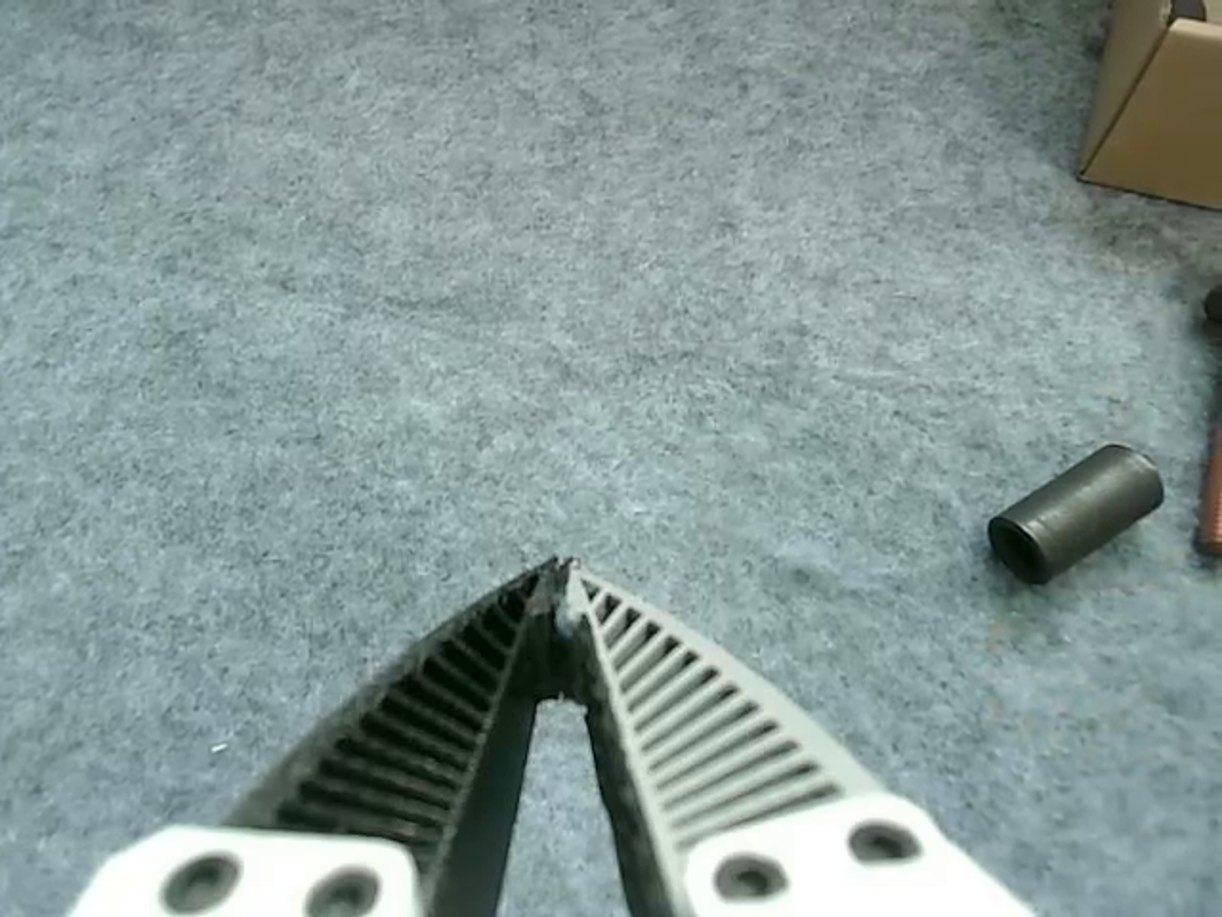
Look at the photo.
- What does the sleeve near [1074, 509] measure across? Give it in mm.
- 17mm
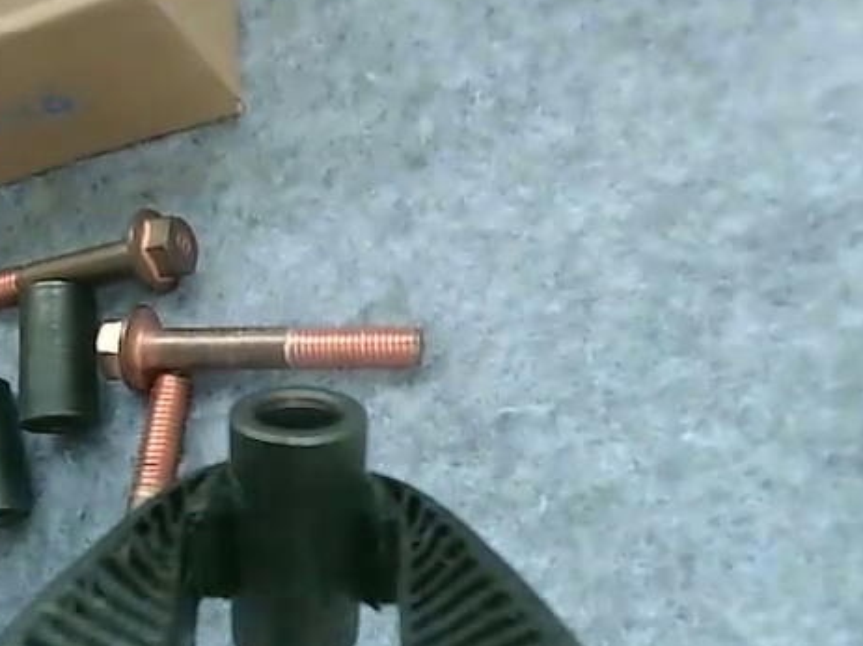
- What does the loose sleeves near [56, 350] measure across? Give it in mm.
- 18mm
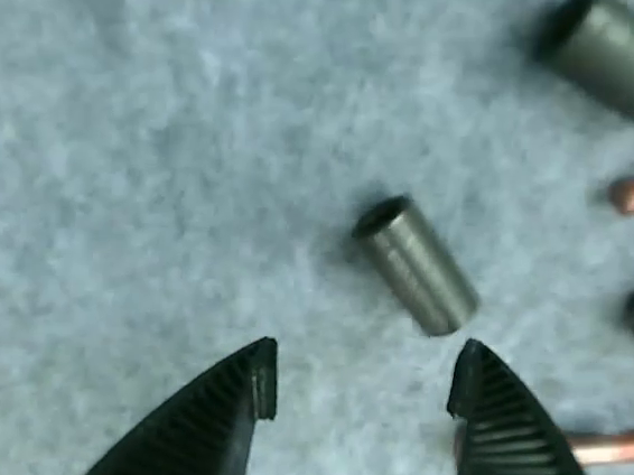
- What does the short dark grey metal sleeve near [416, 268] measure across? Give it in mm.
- 17mm
